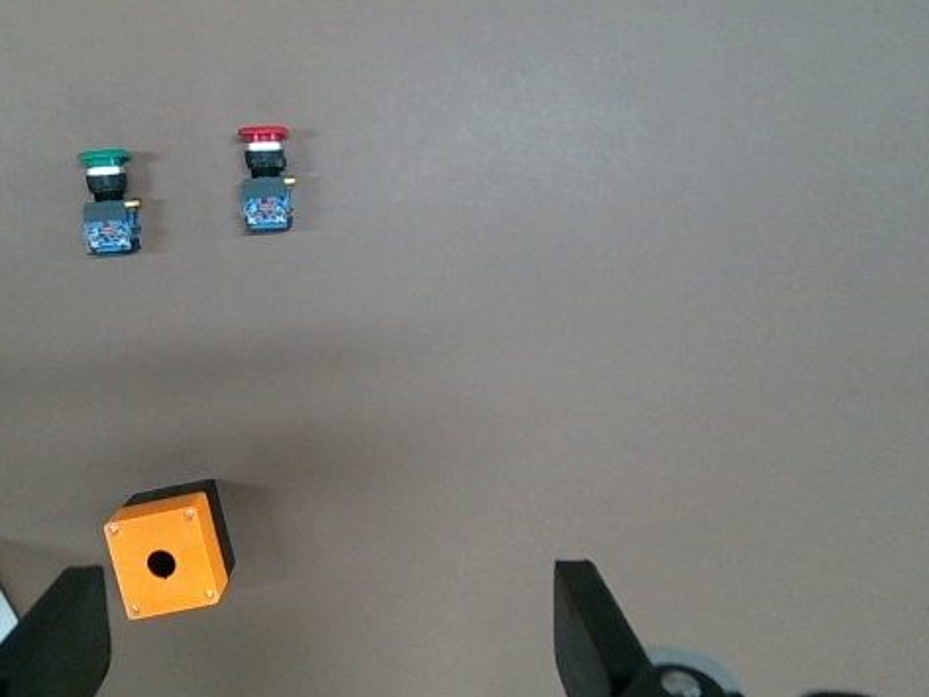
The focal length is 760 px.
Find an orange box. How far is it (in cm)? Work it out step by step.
Location: (169, 542)
Edge pixels: (112, 563), (227, 537)
Size in the image = √((227 - 112)² + (563 - 537)²) = 118 px
True size ≈ 8.8 cm
Depth = focal length · true size / size in the image = 760 · 8.8 / 118 = 56.7 cm
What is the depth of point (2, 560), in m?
0.634
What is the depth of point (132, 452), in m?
0.623
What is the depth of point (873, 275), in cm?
59.4
